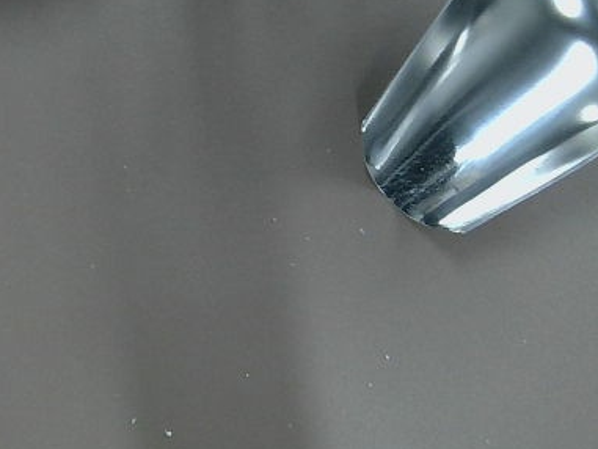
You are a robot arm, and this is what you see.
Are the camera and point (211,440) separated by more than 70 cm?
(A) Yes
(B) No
(B) No
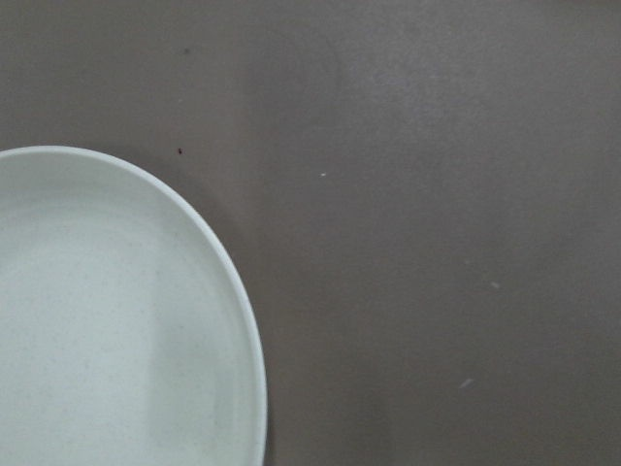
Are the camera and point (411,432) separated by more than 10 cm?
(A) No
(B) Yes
(B) Yes
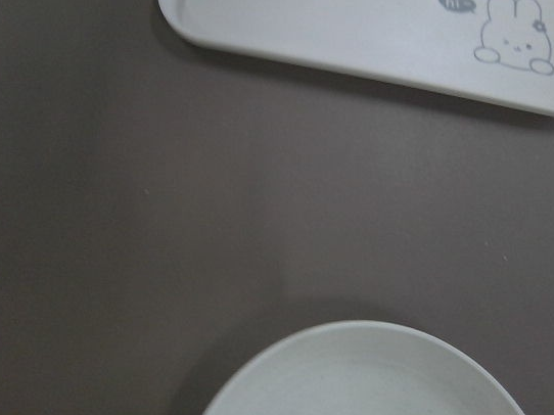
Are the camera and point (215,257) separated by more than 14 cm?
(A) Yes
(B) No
(A) Yes
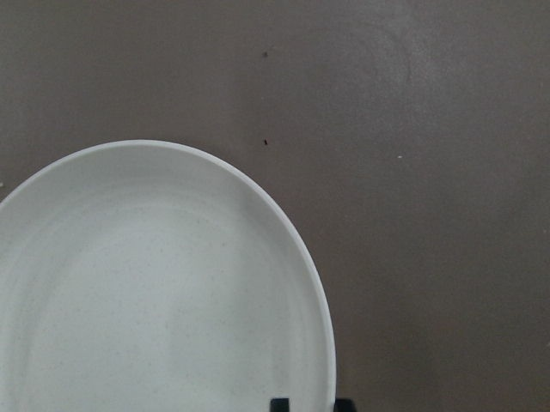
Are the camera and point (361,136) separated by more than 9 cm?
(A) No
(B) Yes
(B) Yes
